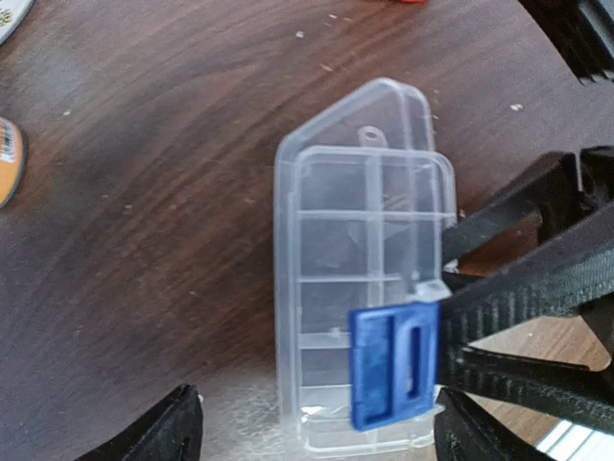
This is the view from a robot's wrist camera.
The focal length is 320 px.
Can you see if the blue latch near column 393, row 352 is left of the fingertips? Answer yes or no.
no
My camera shows the blue latch near column 393, row 352; should I move up or down in this frame to point straight at it?
Judging by the wrist camera, the tool tip reaches alignment with the blue latch near column 393, row 352 by moving up.
I'd like the distance from the camera to the blue latch near column 393, row 352.
Looking through the camera, the blue latch near column 393, row 352 is about 6.7 cm away.
